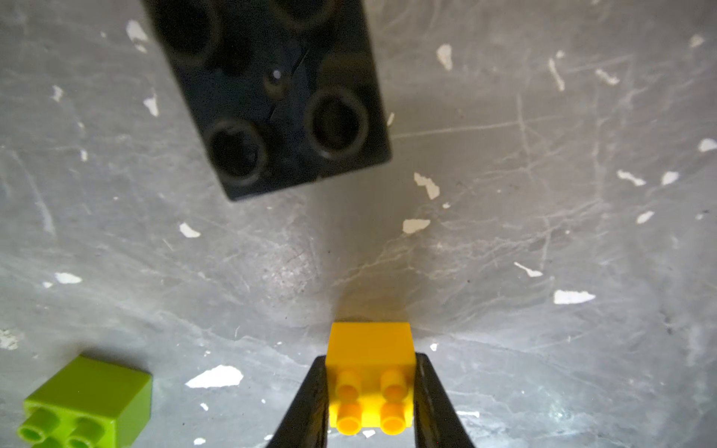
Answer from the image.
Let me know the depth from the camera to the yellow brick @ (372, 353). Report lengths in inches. 3.4 inches
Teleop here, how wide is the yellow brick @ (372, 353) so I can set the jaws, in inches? 1.1 inches
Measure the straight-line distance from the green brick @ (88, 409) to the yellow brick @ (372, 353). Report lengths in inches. 4.4 inches
